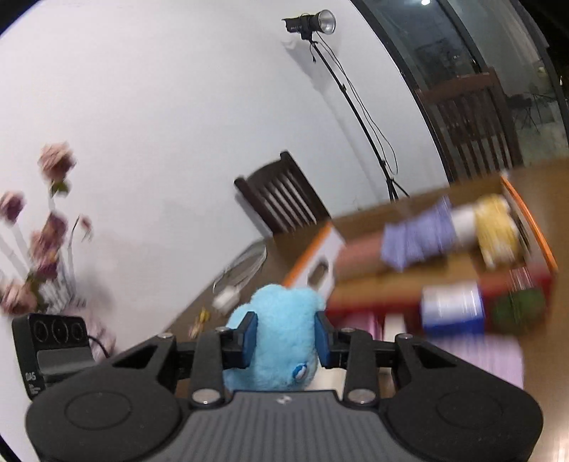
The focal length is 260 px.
**Question:** What is the distance between the camera and the red box seen at (444, 280)?
**Answer:** 292 mm

